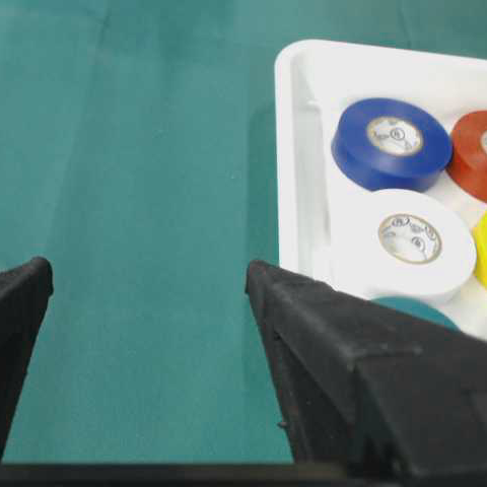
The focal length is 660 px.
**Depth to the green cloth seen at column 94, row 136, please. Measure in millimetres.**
about 441 millimetres

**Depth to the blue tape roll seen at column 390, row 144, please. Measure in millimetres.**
about 431 millimetres

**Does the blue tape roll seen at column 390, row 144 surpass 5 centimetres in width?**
yes

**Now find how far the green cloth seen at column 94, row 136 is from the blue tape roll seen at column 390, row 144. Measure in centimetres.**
about 19.5 centimetres

